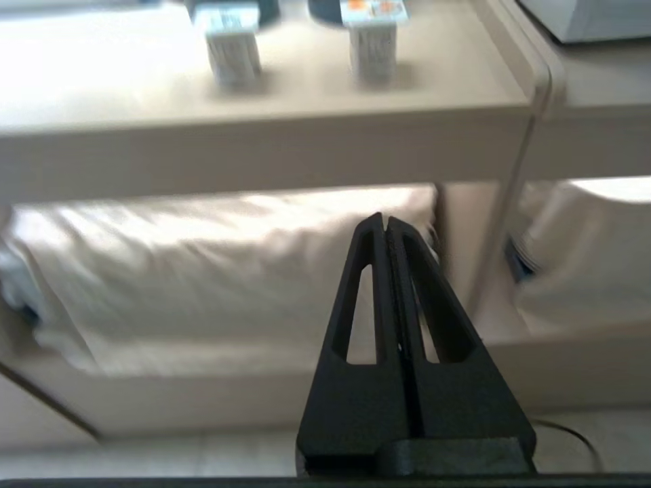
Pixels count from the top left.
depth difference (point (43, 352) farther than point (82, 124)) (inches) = 16
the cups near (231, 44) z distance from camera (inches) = 17
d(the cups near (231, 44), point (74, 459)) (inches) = 44
